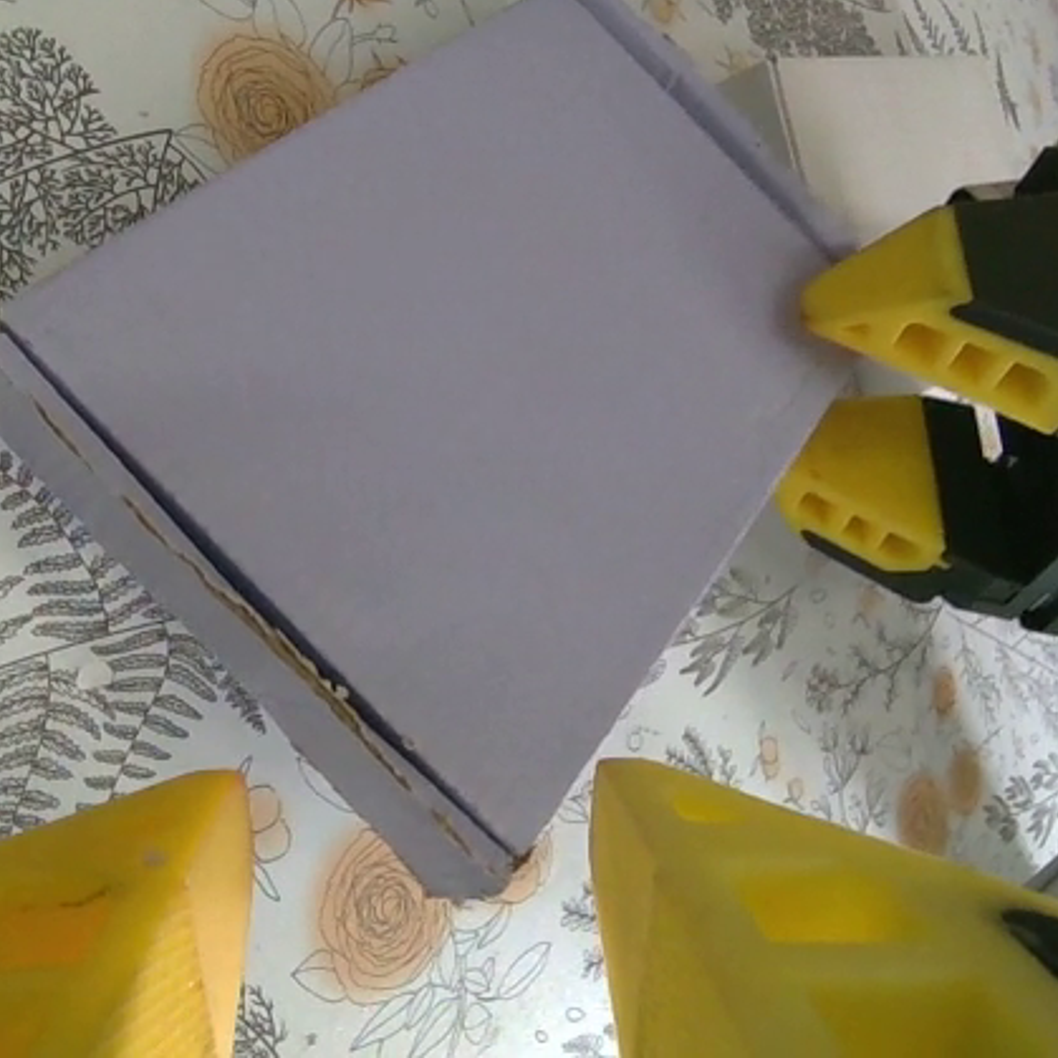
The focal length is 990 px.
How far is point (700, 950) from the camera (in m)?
0.061
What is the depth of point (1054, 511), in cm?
25.3
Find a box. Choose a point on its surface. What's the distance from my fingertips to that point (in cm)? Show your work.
Where the fingertips would meet: pixel (423, 813), depth ≈ 9.4 cm
Box: pixel (433, 402), depth ≈ 18.8 cm
Ahead = object depth − fingertip depth = 18.8 − 9.4 = 9.4 cm
Right of the fingertips ≈ 0.4 cm
Down from the fingertips ≈ -4.4 cm
Total distance = √(ahead² + right² + down²) = √(9.4² + 0.4² + (-4.4)²) = 10.4 cm
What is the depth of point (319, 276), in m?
0.188
